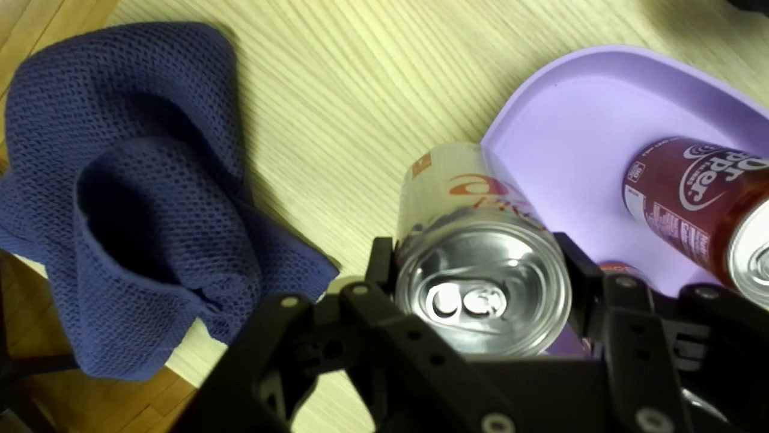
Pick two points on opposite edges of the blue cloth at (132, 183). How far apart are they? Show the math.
True span ≈ 18.6 cm
Opposite edges: (65, 39), (196, 318)
Span in pixels = √((196 - 65)² + (318 - 39)²) = 308 px
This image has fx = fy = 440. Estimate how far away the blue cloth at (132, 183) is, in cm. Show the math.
Depth = focal length · true span / span in pixels = 440 · 18.6 / 308 = 26.6 cm
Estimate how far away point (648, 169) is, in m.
0.24
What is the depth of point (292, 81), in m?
0.28
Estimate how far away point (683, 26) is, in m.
0.24
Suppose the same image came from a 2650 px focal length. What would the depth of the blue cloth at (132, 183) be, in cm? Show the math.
Depth = focal length · true span / span in pixels = 2650 · 18.6 / 308 = 160.0 cm
